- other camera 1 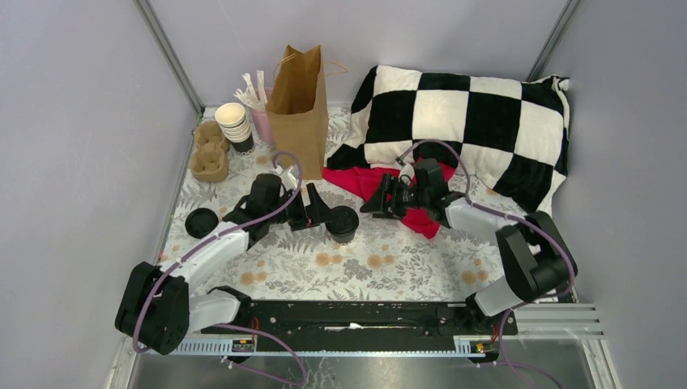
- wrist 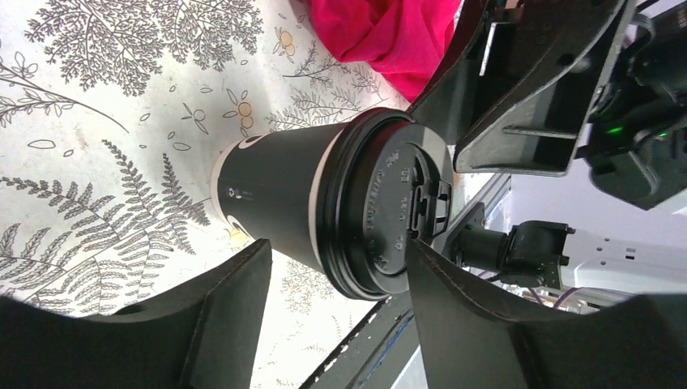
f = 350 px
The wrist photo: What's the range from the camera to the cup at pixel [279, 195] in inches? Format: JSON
{"answer_in": 6.0}
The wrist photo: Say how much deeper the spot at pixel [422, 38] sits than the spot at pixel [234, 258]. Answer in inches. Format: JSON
{"answer_in": 7.8}
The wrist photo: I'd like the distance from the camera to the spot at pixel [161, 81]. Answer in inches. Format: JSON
{"answer_in": 7.1}
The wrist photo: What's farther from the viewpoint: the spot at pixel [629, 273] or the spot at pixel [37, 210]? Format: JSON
{"answer": "spot at pixel [629, 273]"}
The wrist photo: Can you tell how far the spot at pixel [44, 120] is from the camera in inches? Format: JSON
{"answer_in": 5.7}
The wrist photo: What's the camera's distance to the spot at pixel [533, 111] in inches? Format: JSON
{"answer_in": 7.5}
